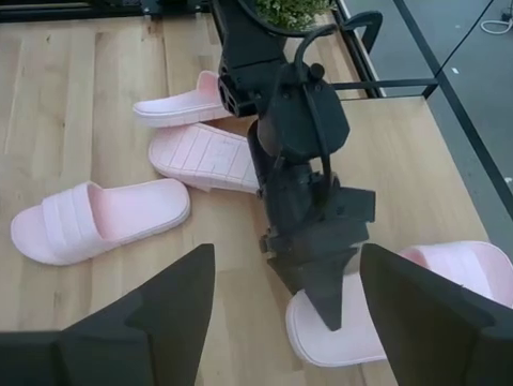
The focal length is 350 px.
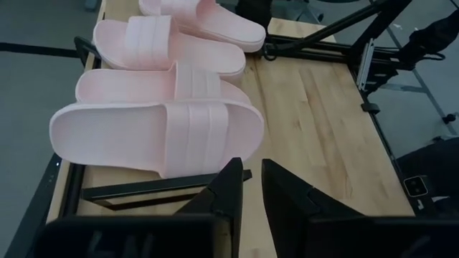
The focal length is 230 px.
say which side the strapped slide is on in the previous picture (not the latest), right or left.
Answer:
left
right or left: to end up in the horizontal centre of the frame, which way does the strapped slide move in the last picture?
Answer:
right
